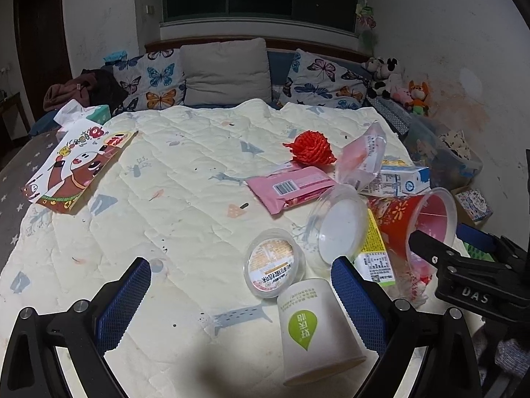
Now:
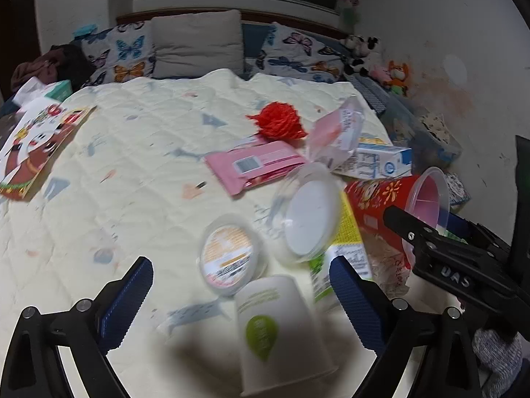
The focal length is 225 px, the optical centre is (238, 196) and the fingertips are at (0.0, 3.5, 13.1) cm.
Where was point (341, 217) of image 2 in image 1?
[367, 230]
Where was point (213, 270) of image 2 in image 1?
[258, 277]
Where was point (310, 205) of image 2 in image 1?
[341, 222]
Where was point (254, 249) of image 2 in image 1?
[294, 258]
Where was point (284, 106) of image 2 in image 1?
[315, 135]
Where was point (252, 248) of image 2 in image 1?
[293, 257]
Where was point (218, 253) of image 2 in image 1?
[262, 263]
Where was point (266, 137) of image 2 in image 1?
[301, 163]
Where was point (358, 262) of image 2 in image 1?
[382, 268]
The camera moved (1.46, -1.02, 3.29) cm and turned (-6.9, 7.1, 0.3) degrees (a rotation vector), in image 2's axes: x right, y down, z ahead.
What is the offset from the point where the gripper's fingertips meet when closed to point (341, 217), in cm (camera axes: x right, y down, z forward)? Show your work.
In image 1: (367, 230)
Lens distortion: too large to triangulate
Depth: about 18.9 cm
Right of the camera: about 9.3 cm
Down from the camera: about 2.0 cm
Offset = (right, down, depth) - fingertips = (9.3, 2.0, 18.9) - (0.0, 3.5, 13.1) = (9.3, -1.5, 5.8) cm
Is that point where the fingertips would close? no
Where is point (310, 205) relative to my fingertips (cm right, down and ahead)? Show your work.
In image 1: (341, 222)
Lens distortion: too large to triangulate
Depth: about 20.3 cm
Right of the camera: about 6.7 cm
Down from the camera: about 0.9 cm
Offset = (right, down, depth) - fingertips = (6.7, 0.9, 20.3) - (0.0, 3.5, 13.1) = (6.7, -2.6, 7.2) cm
Is that point where the fingertips would close? no
